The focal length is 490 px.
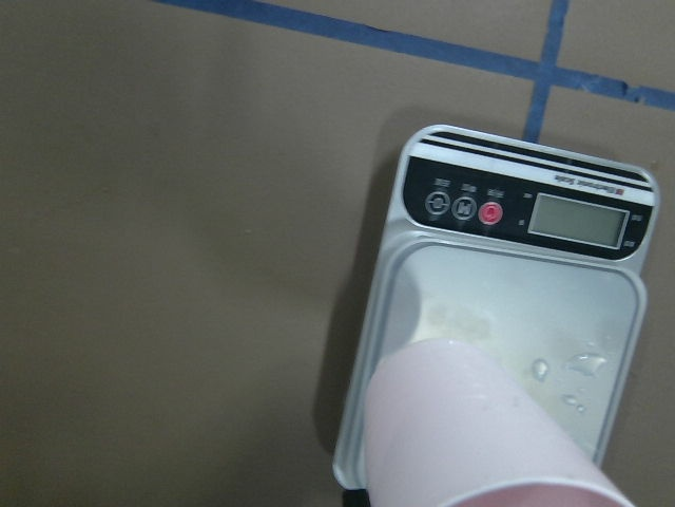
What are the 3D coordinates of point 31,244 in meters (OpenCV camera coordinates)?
(-0.159, -0.006, 0.253)

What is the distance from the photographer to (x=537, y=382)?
0.26 metres

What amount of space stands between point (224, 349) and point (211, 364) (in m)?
0.01

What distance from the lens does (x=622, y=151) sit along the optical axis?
28.1 cm

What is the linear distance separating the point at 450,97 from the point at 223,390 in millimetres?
205

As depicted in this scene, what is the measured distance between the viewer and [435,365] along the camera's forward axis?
18.2cm

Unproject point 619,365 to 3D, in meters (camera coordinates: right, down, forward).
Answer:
(0.153, 0.060, 0.266)

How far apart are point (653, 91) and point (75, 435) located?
37.9 centimetres

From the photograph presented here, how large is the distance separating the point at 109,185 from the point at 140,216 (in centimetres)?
2.2

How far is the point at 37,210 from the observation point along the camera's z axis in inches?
9.88

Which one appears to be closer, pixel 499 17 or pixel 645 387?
pixel 499 17

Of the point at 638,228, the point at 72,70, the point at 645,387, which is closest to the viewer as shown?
the point at 72,70

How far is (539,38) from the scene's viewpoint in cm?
26.4

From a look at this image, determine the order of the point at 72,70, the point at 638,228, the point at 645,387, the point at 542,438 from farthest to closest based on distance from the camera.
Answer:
the point at 645,387 → the point at 638,228 → the point at 72,70 → the point at 542,438

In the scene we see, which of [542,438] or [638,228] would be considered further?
[638,228]

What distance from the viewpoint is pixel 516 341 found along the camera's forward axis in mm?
256

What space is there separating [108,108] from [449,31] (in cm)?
18.0

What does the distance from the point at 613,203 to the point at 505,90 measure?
84mm

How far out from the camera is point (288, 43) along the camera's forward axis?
9.85 inches

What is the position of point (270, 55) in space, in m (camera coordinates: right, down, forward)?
(-0.034, -0.102, 0.250)

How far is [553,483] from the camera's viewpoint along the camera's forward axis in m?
0.12

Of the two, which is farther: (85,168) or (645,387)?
(645,387)

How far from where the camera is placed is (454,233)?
256 millimetres
